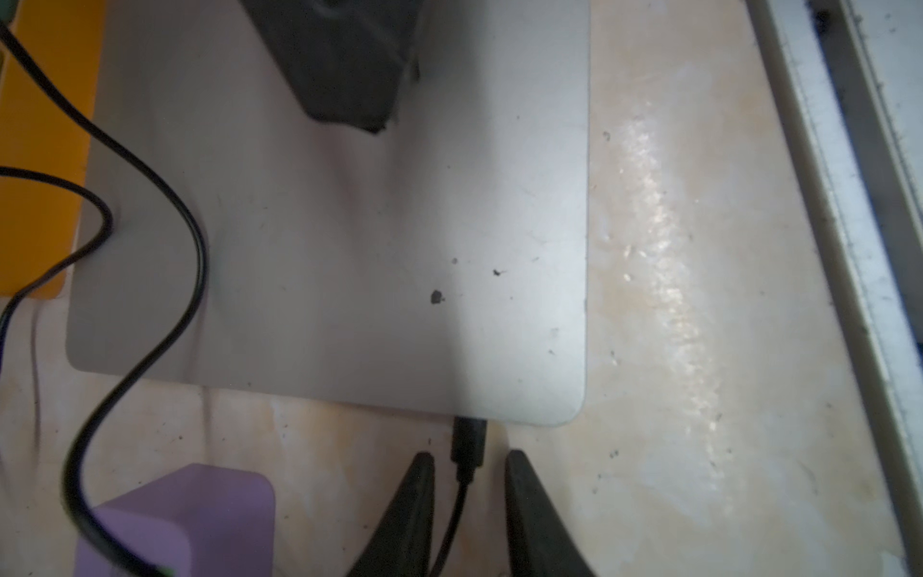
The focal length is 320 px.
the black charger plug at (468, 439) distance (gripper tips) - 0.01 meters
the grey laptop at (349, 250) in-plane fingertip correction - left by 0.04 meters and up by 0.05 meters
